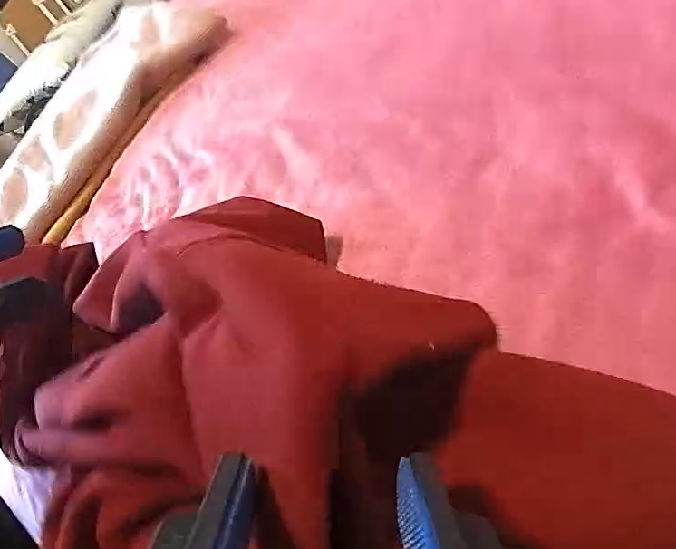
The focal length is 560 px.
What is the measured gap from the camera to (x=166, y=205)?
488mm

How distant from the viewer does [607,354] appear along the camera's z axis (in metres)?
0.203

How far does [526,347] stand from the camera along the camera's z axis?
0.745ft

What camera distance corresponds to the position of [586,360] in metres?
0.207

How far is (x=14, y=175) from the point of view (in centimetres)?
69.0

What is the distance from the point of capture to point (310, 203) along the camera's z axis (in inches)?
14.47
